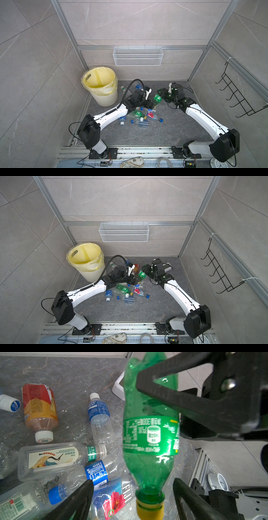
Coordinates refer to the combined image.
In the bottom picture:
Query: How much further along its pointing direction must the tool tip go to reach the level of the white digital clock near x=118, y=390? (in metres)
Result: 0.364 metres more.
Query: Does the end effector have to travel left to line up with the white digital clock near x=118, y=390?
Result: yes
